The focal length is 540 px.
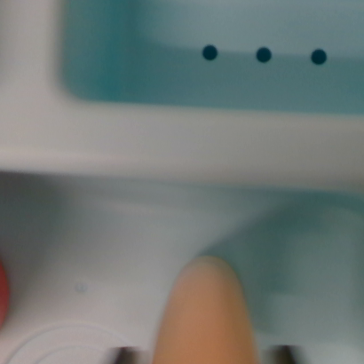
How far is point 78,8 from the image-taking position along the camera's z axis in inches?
5.16

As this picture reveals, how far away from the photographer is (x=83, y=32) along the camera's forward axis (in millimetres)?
134

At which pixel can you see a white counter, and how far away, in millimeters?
[99,149], 123 millimeters

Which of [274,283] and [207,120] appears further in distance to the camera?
[274,283]

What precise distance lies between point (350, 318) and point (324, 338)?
0.011 metres

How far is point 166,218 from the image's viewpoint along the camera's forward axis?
186 millimetres

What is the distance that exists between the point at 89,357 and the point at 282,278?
7.3cm

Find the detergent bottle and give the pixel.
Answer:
(206, 327)

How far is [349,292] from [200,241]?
53 millimetres

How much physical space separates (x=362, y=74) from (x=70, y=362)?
0.137 meters

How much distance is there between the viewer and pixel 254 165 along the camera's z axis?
4.75 inches

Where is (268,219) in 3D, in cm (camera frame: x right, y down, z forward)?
(2.9, 1.3, 18.3)

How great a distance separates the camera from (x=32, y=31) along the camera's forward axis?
0.123 meters

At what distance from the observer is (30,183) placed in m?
0.190

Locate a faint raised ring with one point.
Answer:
(52, 353)

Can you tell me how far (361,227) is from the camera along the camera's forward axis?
0.575 feet

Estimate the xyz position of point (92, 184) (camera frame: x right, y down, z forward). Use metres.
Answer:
(-0.031, 0.001, 0.188)

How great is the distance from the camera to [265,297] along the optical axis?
0.184 metres

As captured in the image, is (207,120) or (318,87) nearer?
(207,120)

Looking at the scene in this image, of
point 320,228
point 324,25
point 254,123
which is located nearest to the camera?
point 254,123
